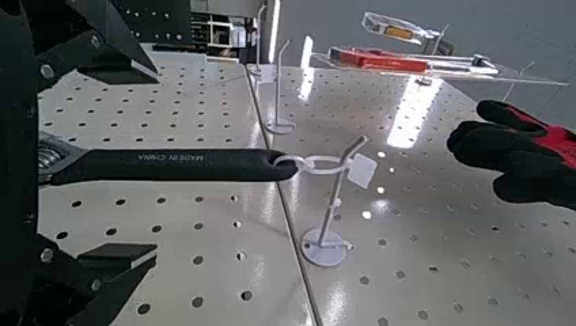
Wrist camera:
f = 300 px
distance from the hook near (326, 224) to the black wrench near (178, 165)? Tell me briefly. I'd say 10.6 cm.
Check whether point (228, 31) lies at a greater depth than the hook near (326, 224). yes
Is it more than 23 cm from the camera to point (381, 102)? yes
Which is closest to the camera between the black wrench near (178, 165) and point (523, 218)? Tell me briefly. I'd say the black wrench near (178, 165).
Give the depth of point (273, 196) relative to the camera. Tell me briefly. 25.6 cm from the camera.
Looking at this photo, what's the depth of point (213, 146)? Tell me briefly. Approximately 30.2 cm.
